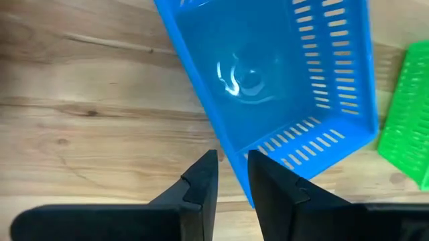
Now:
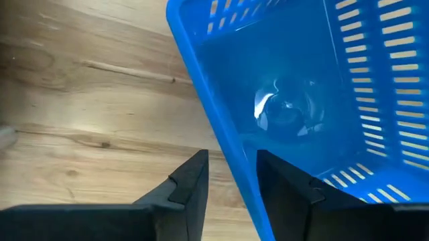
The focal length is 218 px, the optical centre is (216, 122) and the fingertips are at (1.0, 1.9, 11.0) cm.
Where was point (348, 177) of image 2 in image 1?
[302, 127]
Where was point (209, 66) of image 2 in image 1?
[188, 38]
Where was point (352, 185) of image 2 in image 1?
[305, 132]
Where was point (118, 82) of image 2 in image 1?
[99, 53]
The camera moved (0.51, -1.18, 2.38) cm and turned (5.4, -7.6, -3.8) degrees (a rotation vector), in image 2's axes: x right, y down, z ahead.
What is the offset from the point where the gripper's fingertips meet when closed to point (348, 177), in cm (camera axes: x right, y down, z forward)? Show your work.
In image 1: (302, 127)
Lens distortion: small
Corrected for the turn = (302, 127) rotated by (-5.4, 7.6, 3.8) degrees = (337, 156)
Parallax in y = 156 − 177 = -21 px
Pixels from centre = 156 − 122 = 34 px
Depth = (focal length × move down − pixels from centre × move ahead) / parallax = (218 × (-1.18) − 34 × 2.38) / (-21) = (-257.24 − 80.92) / (-21) = -338.16 / (-21) = 16.1 cm
Right of the camera ≈ 9.9 cm
Down from the camera ≈ 4.1 cm
From the fingertips = (right, down, depth) − fingertips = (9.9, 4.1, 16.1) − (1.0, 1.9, 11.0) = (8.9, 2.2, 5.1) cm
If I closed now, would that point be between the fingertips? no
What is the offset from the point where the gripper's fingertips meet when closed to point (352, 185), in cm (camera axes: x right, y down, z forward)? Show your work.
In image 1: (305, 132)
Lens distortion: small
Corrected for the turn = (305, 132) rotated by (-5.4, 7.6, 3.8) degrees = (340, 162)
Parallax in y = 162 − 185 = -23 px
Pixels from centre = 162 − 122 = 40 px
Depth = (focal length × move down − pixels from centre × move ahead) / parallax = (218 × (-1.18) − 40 × 2.38) / (-23) = (-257.24 − 95.2) / (-23) = -352.44 / (-23) = 15.3 cm
Right of the camera ≈ 9.7 cm
Down from the camera ≈ 4.5 cm
From the fingertips = (right, down, depth) − fingertips = (9.7, 4.5, 15.3) − (1.0, 1.9, 11.0) = (8.7, 2.6, 4.3) cm
If I closed now, would that point be between the fingertips? no
